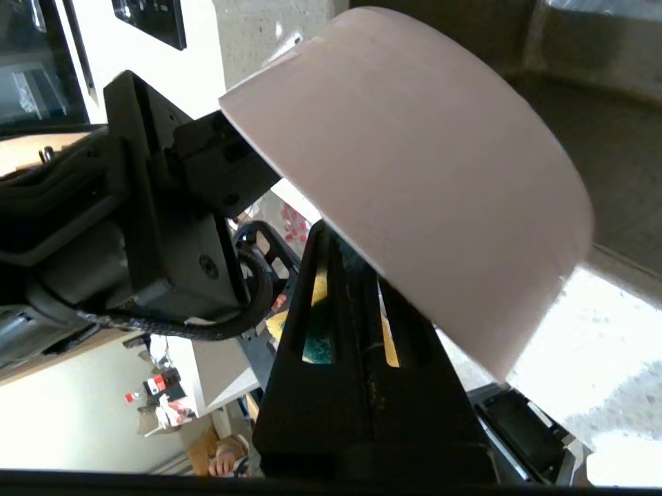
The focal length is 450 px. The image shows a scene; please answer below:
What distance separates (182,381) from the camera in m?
1.70

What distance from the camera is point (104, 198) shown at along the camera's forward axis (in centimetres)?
15.4

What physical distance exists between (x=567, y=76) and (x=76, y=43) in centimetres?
111.3

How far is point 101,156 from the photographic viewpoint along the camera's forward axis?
161 mm

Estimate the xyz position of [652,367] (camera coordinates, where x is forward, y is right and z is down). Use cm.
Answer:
(20.1, 14.1, 5.2)

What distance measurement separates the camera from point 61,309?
177 millimetres

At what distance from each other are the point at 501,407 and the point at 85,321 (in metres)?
0.71

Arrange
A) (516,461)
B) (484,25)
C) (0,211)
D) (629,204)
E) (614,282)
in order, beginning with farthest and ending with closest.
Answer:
(516,461) > (484,25) > (629,204) > (614,282) > (0,211)

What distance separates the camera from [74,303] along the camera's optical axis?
178 millimetres

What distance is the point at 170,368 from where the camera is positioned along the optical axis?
171.1 cm

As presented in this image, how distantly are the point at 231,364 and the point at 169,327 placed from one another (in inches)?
61.68

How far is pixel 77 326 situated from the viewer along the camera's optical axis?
192 mm

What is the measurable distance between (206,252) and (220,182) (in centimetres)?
2.7

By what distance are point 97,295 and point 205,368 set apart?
1.49m

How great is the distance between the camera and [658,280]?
203 mm

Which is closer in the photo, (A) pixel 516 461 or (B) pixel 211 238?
(B) pixel 211 238

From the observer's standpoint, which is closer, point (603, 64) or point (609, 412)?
point (609, 412)

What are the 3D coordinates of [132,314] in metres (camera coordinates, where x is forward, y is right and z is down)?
(0.180, -0.083, 0.028)

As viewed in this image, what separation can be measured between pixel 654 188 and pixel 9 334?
34.5cm

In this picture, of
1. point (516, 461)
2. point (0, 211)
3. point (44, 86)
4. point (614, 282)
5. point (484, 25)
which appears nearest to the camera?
point (0, 211)

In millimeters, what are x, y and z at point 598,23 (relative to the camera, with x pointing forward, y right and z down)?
(359, 210, -177)

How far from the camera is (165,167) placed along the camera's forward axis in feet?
0.53

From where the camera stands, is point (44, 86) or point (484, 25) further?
point (44, 86)
